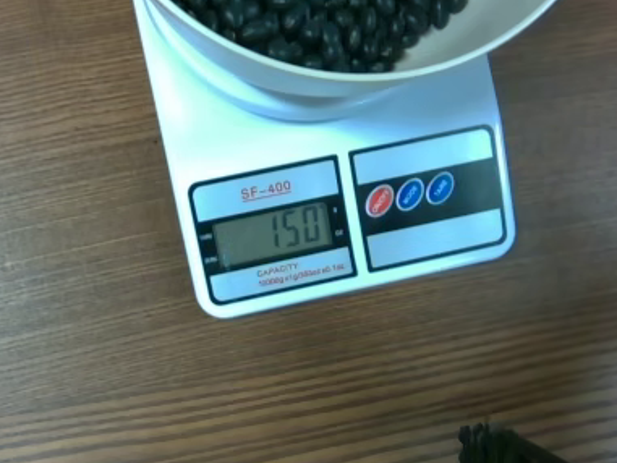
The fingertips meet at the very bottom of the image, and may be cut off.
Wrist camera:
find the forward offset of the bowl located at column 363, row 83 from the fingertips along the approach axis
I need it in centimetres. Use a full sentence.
Only counting the approach direction, the bowl located at column 363, row 83 is forward of the fingertip plane by 9.1 cm.
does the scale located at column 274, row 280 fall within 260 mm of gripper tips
Yes
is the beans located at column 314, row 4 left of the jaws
No
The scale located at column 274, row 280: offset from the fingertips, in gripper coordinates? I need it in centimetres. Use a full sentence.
The TCP reaches the scale located at column 274, row 280 after a tool-frame translation of 1.8 cm to the right, 3.9 cm down and 14.0 cm forward.
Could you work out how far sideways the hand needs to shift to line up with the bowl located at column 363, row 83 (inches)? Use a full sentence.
The sideways correction needed to align the end effector with the bowl located at column 363, row 83 is 1.5 in to the right.
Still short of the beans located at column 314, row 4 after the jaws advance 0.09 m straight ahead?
Yes
